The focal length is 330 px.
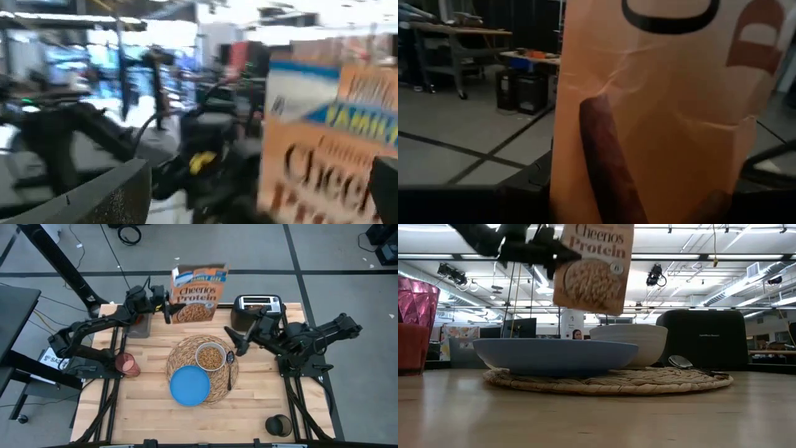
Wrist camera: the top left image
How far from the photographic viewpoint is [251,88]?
492.5cm

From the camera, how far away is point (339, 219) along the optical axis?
27.7 centimetres

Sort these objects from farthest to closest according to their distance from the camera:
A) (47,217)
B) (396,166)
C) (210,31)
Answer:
(210,31) > (396,166) > (47,217)

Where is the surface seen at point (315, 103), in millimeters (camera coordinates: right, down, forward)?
(103, -8, 280)

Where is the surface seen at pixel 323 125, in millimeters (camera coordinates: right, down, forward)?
(109, 12, 276)

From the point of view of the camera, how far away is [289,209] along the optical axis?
1.063 feet

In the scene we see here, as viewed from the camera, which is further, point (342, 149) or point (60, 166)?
point (60, 166)

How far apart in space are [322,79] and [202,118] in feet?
0.804

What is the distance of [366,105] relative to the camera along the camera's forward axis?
0.243 m

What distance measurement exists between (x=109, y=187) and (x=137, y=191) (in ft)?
0.042

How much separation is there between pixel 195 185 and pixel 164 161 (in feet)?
0.238

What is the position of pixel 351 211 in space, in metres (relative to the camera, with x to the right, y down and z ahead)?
(0.131, 0.085, 0.267)

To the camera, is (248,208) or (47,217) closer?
(47,217)

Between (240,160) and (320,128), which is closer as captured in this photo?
(320,128)

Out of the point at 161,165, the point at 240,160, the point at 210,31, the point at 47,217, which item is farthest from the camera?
the point at 210,31

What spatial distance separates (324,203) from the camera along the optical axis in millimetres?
288

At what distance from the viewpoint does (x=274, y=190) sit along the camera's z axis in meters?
0.337

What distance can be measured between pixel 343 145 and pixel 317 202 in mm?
65

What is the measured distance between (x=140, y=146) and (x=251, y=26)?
15.905 feet

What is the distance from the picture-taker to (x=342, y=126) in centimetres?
26.2

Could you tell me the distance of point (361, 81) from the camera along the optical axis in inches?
9.63

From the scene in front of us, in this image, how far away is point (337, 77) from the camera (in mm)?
260

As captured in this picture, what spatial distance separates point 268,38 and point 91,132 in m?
4.829
